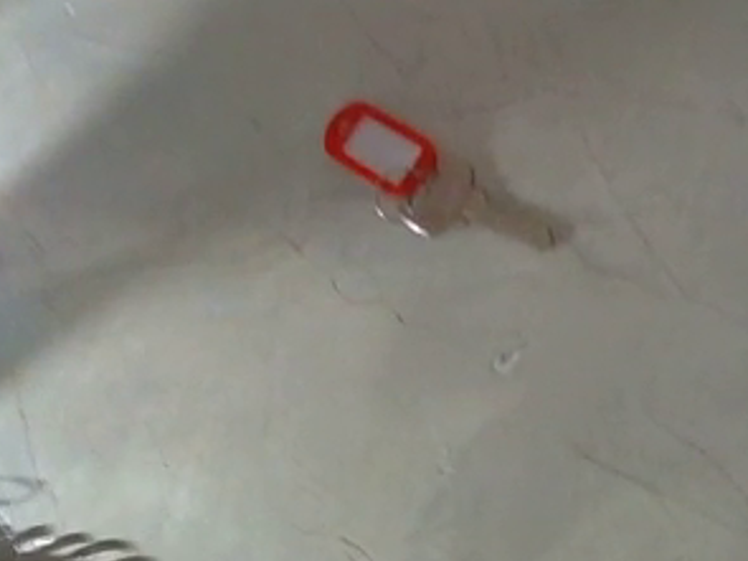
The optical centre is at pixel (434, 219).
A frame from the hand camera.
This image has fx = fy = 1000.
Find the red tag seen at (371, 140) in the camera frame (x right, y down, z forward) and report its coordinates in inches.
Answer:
[-0.8, -1.0, 12.9]
